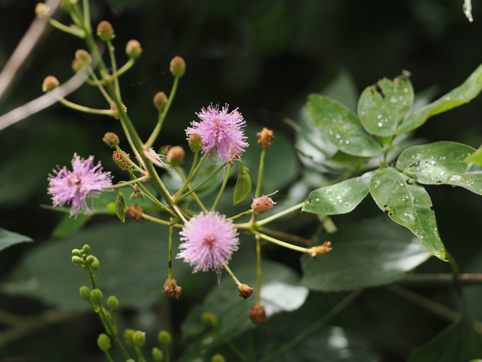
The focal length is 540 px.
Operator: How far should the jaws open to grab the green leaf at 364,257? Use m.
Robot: About 0.022 m, judging by the image.
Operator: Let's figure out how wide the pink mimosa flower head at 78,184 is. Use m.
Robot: I'd estimate 0.016 m.
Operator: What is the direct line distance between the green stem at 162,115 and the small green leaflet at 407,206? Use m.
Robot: It's about 0.067 m.
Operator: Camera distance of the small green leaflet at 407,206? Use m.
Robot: Looks like 0.139 m.
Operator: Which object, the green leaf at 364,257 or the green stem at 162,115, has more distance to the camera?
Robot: The green leaf is the farther one.
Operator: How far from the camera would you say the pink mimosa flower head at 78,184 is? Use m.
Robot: 0.135 m or so.
